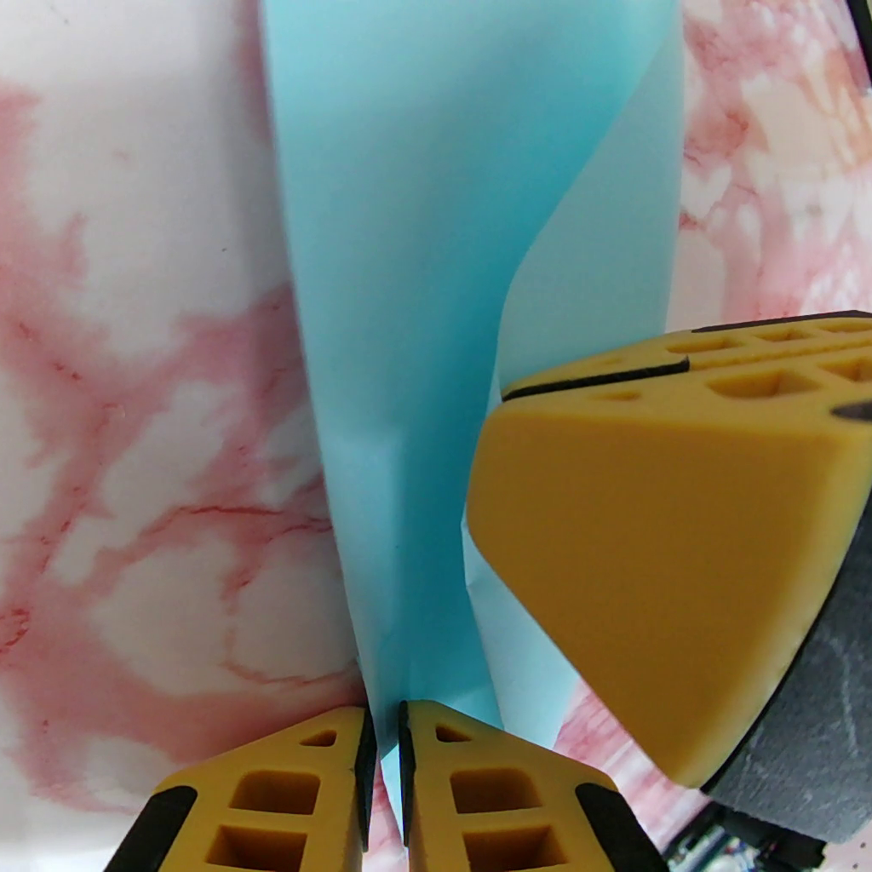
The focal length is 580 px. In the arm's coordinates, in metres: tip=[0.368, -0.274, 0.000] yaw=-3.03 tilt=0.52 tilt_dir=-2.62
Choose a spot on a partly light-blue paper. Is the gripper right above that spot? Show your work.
Partly light-blue paper: pixel (437, 129)
Where the gripper would land: (350, 704)
Error right in the image ≈ 0.009 m
Error up in the image ≈ 0.090 m
Image right, in the arm's axes = (cos(yaw), sin(yaw)) = (cos(-3.03), sin(-3.03)) = (-0.994, -0.111)
Image up, in the arm's axes = (-sin(yaw), cos(yaw)) = (0.111, -0.994)
Move = error right × image right + error up × image up = 0.009 × (-0.994, -0.111) + 0.090 × (0.111, -0.994) = (0.001, -0.090) m
New position = tip + move = (0.368, -0.274) + (0.001, -0.090) = (0.369, -0.364) m
Length of the move = √(0.001² + (-0.090)²) = 0.090 m
Lined up (within 0.02 m)? 0.090 ≥ 0.02, so no
